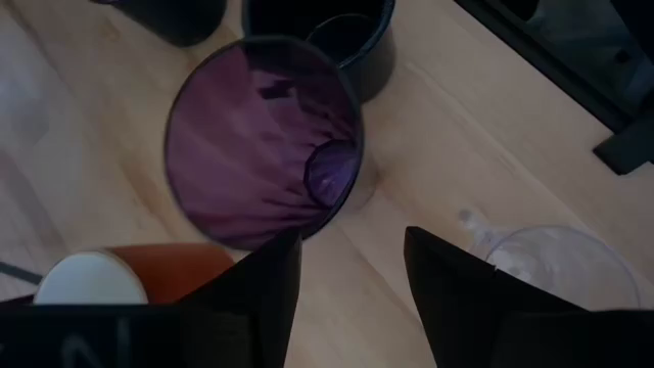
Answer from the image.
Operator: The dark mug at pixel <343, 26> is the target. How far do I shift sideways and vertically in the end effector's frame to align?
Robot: 0.2 cm right / 9.0 cm up.
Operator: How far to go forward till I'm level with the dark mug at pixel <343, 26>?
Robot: Around 22.5 cm.
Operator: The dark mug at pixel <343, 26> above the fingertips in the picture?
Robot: Yes.
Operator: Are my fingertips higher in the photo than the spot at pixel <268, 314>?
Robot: Yes.
